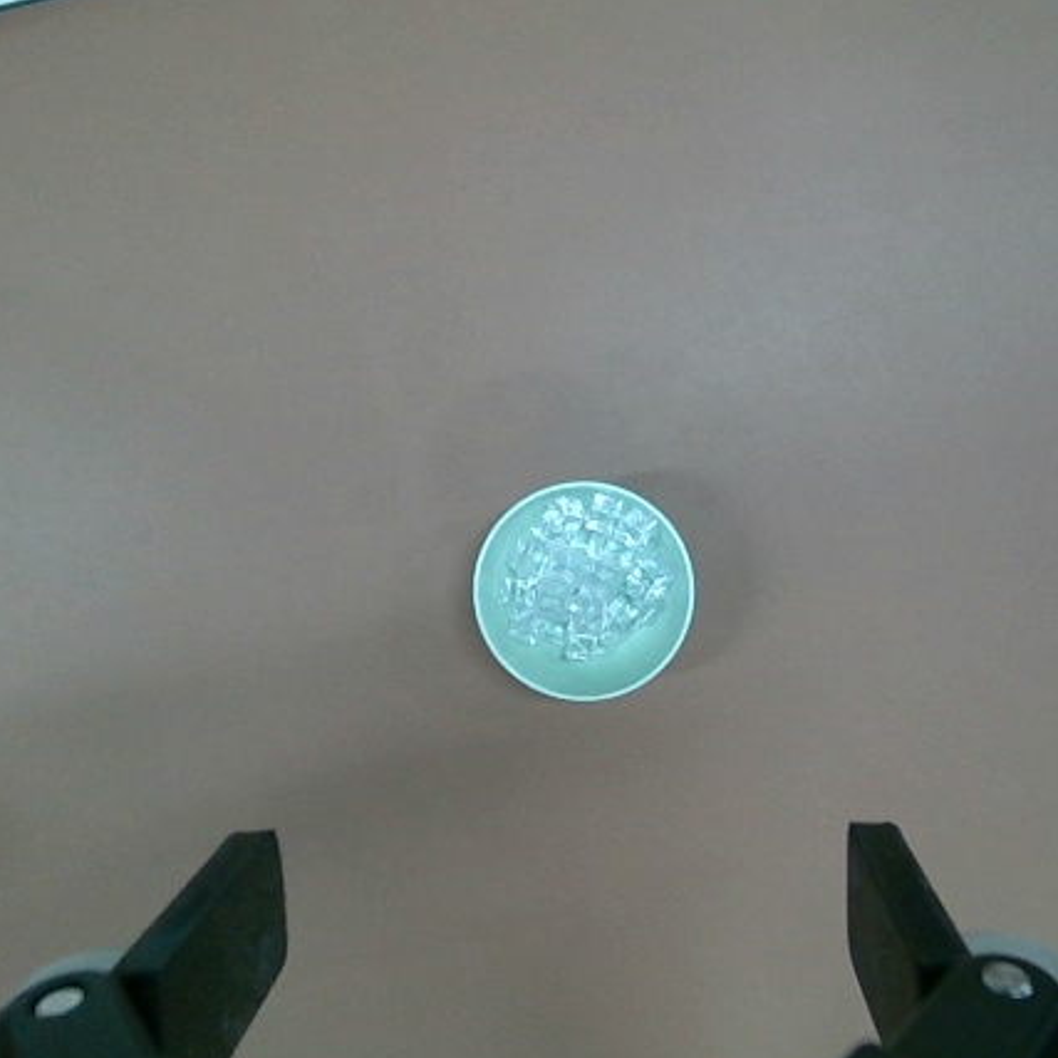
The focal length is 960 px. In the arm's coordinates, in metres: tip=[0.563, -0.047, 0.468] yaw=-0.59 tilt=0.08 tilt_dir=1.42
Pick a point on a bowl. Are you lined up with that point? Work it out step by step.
Bowl: at (501, 618)
Going straight down, the gripper lands at: (631, 559)
Error right in the image: about -0.081 m
Error up in the image: about -0.036 m
Image right, in the arm's axes = (cos(yaw), sin(yaw)) = (cos(-0.59), sin(-0.59)) = (0.831, -0.556)
Image up, in the arm's axes = (-sin(yaw), cos(yaw)) = (0.556, 0.831)
Move = error right * image right + error up * image up = -0.081 * (0.831, -0.556) + (-0.036) * (0.556, 0.831) = (-0.087, 0.015) m
Target = tip + move = (0.563, -0.047) + (-0.087, 0.015) = (0.476, -0.032) m
Length of the move = sqrt((-0.087)^2 + 0.015^2) = 0.088 m
Lined up (within 0.02 m)? 0.088 >= 0.02, so no
